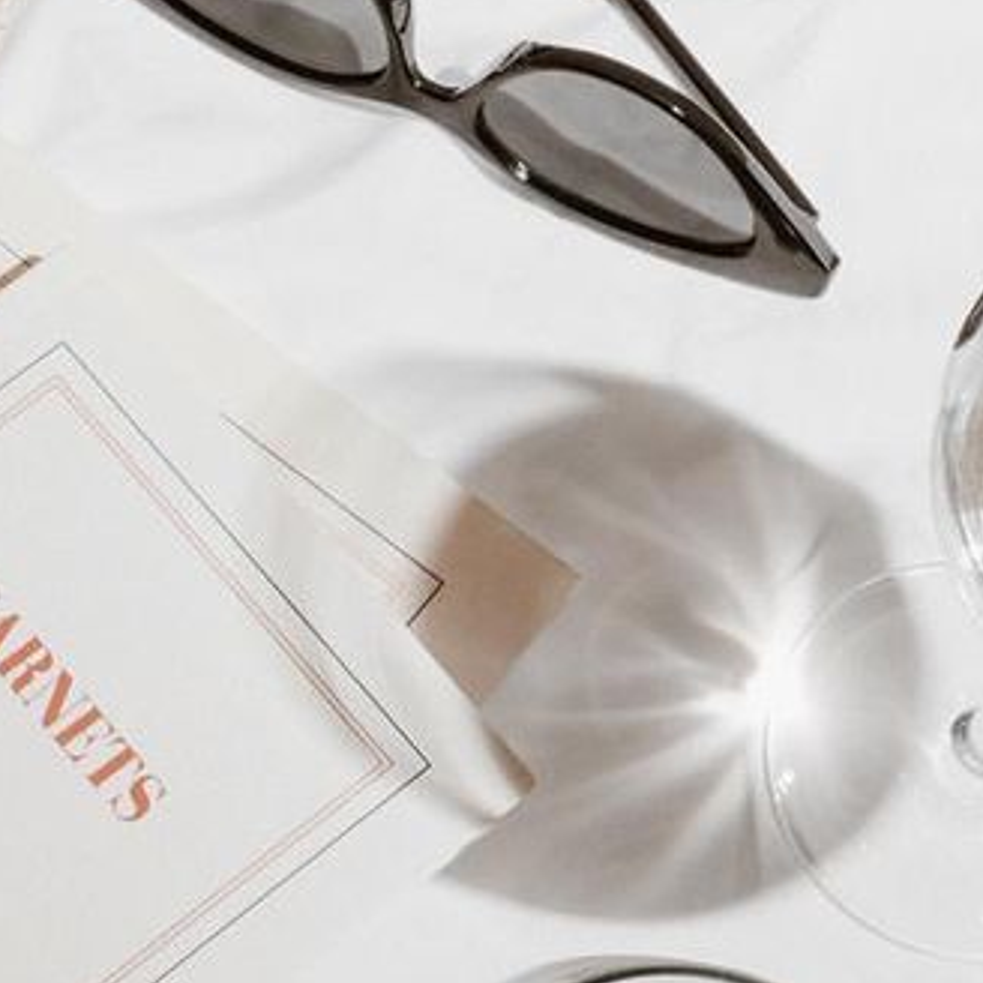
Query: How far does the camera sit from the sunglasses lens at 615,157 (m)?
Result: 0.610 m.
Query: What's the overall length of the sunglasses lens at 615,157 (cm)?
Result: 4.9 cm.
